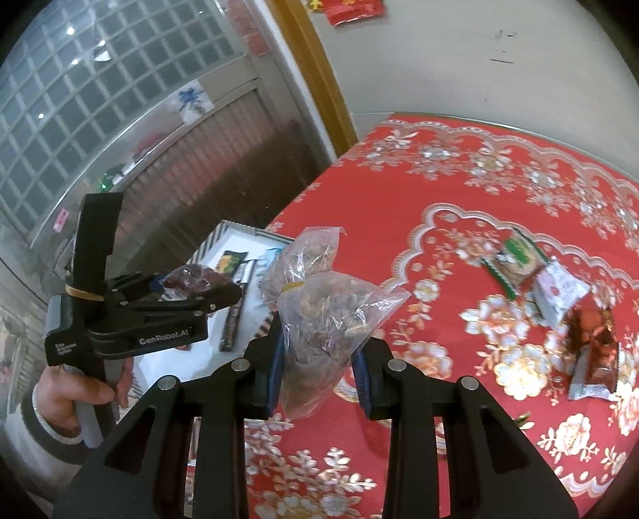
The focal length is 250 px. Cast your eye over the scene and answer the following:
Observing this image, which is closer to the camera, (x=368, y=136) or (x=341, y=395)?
(x=341, y=395)

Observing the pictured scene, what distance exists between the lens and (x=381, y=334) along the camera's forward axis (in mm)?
235

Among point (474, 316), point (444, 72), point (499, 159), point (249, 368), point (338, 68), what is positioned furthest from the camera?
point (338, 68)

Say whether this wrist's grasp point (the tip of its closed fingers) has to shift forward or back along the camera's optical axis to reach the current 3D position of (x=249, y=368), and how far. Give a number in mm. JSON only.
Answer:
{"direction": "back", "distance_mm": 52}

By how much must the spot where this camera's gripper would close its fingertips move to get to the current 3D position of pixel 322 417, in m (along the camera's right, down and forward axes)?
(0.005, 0.114, 0.074)

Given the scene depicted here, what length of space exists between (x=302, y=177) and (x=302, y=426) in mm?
635

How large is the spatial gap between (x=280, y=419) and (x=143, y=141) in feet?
1.691

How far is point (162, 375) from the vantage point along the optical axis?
0.301 m

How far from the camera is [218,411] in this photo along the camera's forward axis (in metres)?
0.057

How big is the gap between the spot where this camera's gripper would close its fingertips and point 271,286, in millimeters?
36

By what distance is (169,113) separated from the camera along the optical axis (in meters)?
0.364

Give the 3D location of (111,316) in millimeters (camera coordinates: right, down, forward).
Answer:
(-129, 35, 112)

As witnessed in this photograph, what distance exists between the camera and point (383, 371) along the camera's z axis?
3.05 inches

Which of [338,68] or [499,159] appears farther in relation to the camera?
[338,68]

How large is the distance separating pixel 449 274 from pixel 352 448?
205 millimetres

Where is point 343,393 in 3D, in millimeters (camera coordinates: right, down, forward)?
(26, 127, 212)

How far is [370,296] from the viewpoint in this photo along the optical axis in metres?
0.105

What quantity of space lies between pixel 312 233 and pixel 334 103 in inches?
25.42

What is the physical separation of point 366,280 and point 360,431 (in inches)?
6.58

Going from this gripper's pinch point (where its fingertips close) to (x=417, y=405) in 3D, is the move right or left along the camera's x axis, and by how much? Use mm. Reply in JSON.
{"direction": "right", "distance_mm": 28}

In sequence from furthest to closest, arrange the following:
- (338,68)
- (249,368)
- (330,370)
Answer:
(338,68) → (330,370) → (249,368)

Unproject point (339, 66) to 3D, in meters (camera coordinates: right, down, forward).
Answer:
(0.063, -0.547, 0.526)

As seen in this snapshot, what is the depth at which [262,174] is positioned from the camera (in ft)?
1.946

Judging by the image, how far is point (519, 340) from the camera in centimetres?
16.9

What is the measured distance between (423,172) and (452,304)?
0.235 metres

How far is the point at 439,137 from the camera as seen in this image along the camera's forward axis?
16.05 inches

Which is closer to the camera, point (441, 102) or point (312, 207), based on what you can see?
point (312, 207)
